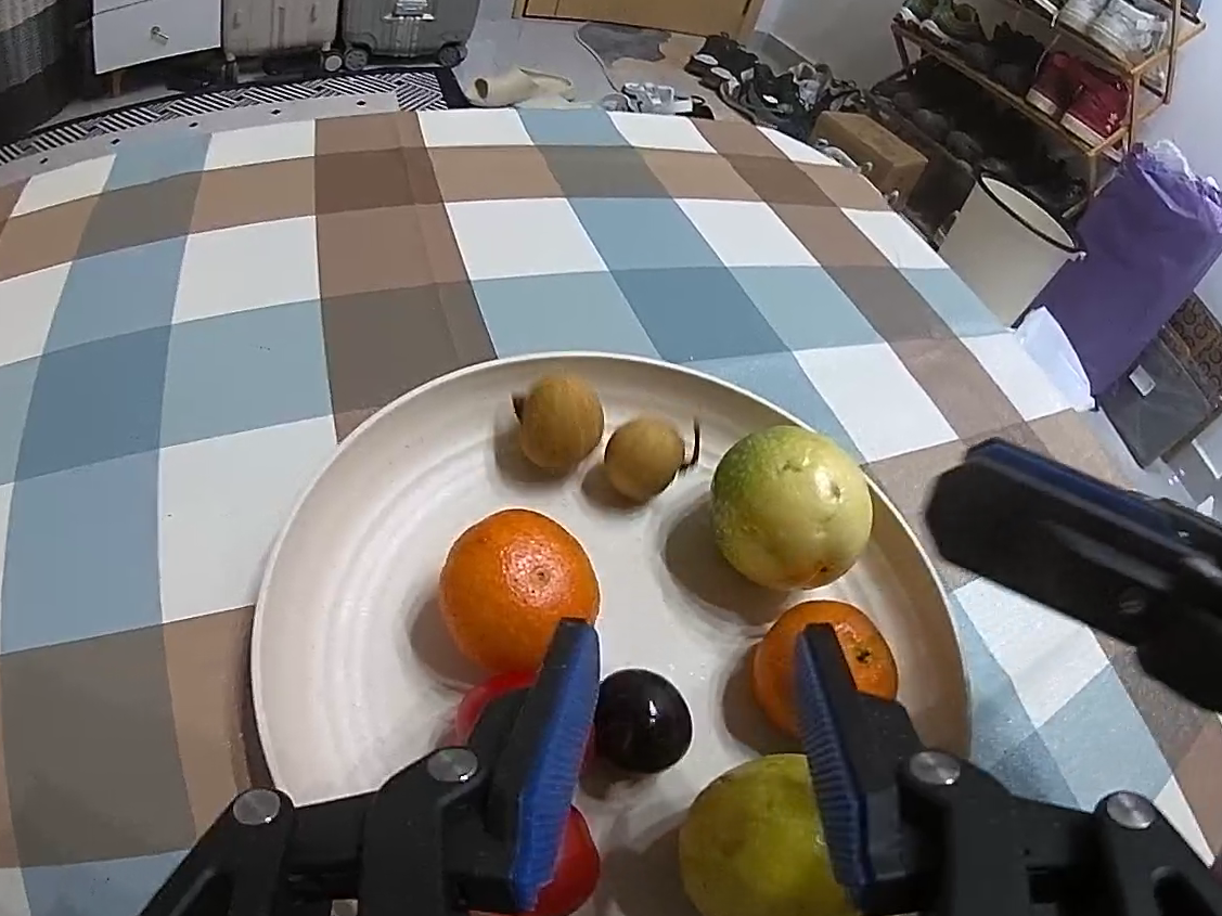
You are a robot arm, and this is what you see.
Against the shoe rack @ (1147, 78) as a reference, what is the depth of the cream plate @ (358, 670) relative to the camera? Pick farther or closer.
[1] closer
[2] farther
[1]
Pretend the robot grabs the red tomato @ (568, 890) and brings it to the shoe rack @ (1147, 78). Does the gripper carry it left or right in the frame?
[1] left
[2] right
[2]
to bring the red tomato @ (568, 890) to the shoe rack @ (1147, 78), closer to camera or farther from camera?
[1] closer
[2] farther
[2]
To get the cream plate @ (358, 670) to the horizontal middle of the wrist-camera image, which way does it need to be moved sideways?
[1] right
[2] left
[1]
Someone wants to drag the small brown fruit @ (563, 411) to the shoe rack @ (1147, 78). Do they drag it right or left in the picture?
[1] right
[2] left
[1]
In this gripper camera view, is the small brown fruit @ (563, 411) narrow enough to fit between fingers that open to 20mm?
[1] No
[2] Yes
[1]
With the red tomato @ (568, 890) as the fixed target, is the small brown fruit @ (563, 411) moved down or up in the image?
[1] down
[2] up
[1]
